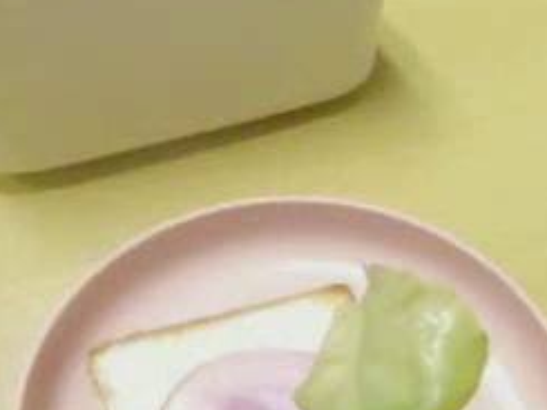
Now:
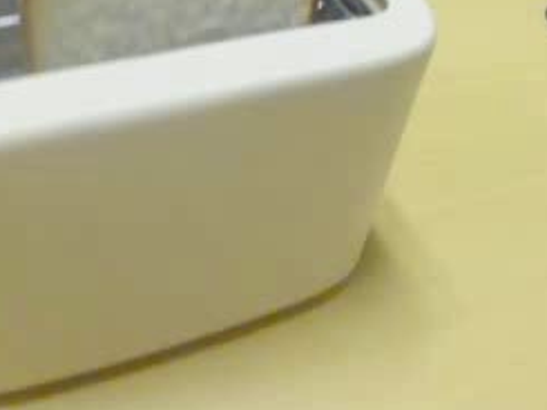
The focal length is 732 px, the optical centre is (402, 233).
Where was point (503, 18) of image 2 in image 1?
out of view
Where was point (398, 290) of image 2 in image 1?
[410, 106]
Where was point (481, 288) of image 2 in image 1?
[493, 112]
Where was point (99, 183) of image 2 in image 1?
out of view
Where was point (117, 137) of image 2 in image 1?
out of view
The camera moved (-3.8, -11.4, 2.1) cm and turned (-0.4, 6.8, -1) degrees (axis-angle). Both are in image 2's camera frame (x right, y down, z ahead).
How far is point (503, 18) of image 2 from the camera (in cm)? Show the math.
Same point in image 1: out of view, so can't triangulate
Estimated depth ≈ 56.5 cm
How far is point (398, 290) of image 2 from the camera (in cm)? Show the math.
Same point in image 1: (410, 106)
Lens distortion: too large to triangulate
Estimated depth ≈ 37.1 cm
